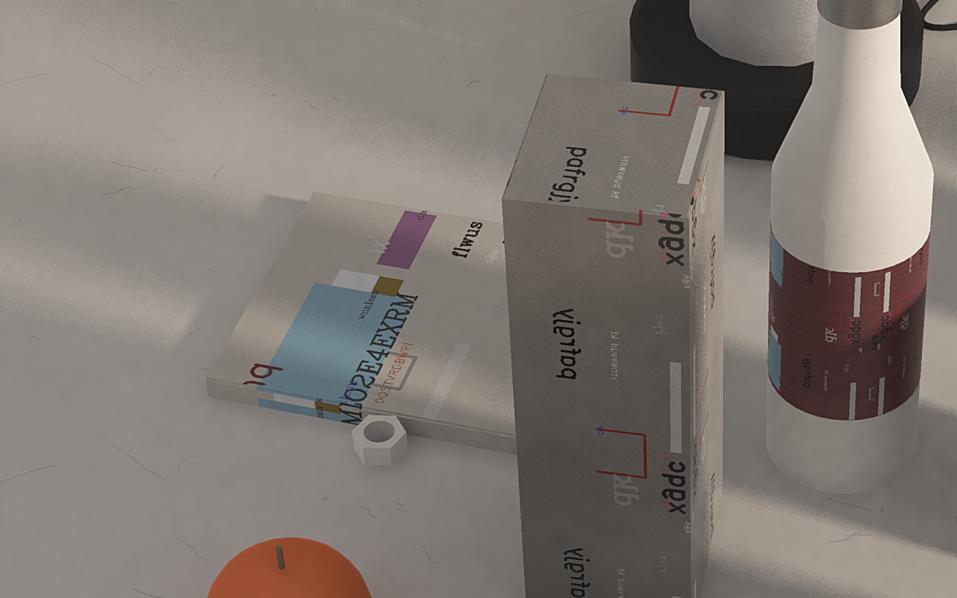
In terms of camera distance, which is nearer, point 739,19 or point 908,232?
point 908,232

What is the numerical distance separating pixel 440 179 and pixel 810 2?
0.604 ft

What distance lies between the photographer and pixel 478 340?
3.902 ft

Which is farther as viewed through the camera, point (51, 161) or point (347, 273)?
point (51, 161)

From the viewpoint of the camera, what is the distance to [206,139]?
1.321m

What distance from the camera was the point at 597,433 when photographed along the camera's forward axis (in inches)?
39.98

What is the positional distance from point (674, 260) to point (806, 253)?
0.112 m

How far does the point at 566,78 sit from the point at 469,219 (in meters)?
0.254

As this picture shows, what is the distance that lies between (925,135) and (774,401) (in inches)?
8.98

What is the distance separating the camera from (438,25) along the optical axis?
1381 mm

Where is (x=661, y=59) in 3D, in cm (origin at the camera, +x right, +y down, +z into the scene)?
(8.3, -10.9, 129.1)

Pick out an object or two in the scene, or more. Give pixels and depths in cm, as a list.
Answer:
- box (617,336): 98.3 cm

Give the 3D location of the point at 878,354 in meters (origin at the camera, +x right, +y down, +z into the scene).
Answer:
(0.152, 0.021, 1.077)

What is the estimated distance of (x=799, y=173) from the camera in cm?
103.8

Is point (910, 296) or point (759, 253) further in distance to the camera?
point (759, 253)

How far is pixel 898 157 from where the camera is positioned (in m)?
1.029

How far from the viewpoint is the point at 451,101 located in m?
1.334

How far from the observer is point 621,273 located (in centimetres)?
96.3
